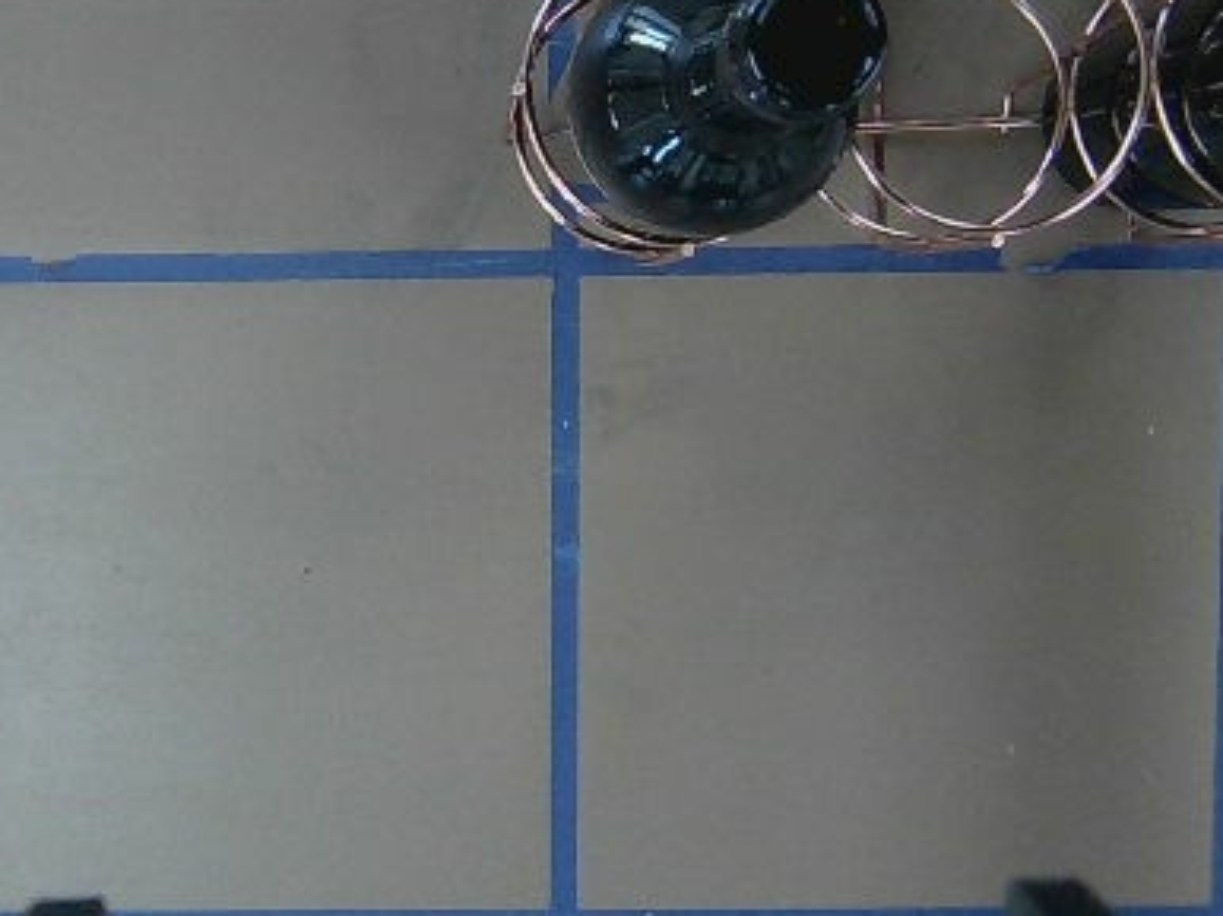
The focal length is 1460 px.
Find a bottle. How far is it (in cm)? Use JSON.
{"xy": [723, 68], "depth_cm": 28.3}
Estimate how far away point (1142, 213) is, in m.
0.465
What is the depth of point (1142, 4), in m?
0.512
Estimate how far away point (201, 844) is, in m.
0.533
